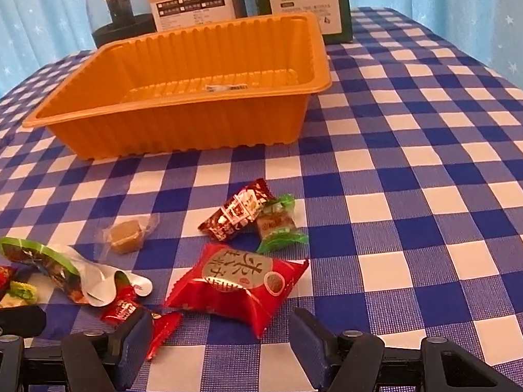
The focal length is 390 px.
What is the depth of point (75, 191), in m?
0.333
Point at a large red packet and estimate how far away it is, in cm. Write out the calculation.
Location: (236, 284)
Endpoints: (192, 268), (285, 300)
Span in the image = √((285 - 192)² + (300 - 268)²) = 98 px
Actual span ≈ 5.1 cm
Depth = focal length · actual span / span in the image = 390 · 5.1 / 98 = 20.3 cm
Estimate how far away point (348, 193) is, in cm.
25.9
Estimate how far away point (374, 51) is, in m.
0.437
